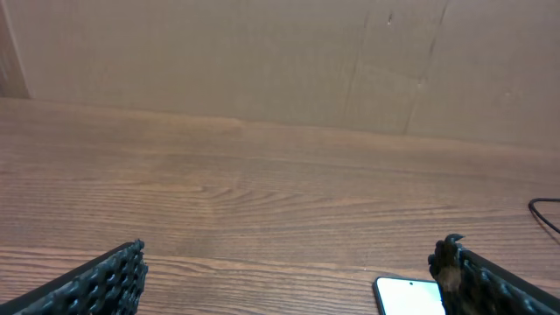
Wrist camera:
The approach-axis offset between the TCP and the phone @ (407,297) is 11.6 centimeters.
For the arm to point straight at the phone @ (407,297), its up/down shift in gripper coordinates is 17.0 centimeters down.
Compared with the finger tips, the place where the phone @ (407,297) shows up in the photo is lower.
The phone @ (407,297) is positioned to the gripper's right.
